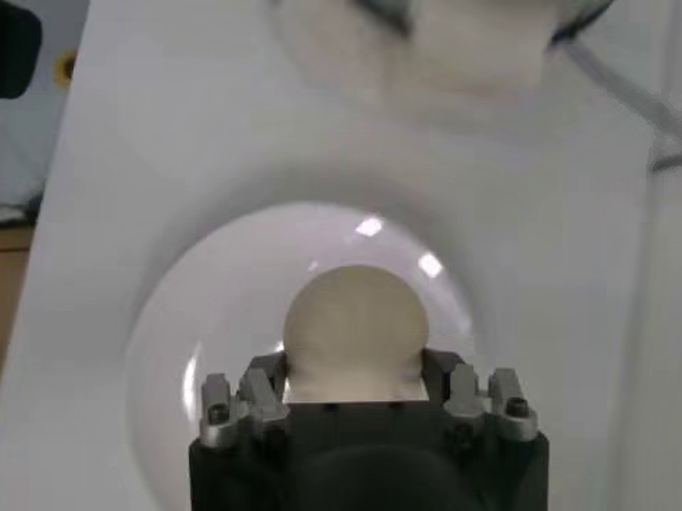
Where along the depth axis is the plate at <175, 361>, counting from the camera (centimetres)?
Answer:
Roughly 38.9 cm.
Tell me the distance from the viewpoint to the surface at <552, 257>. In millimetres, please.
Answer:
Roughly 482 mm.
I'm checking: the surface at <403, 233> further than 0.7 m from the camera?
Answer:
No.
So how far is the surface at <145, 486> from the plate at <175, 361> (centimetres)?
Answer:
Roughly 10.5 cm.
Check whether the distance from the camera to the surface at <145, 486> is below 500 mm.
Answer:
Yes.
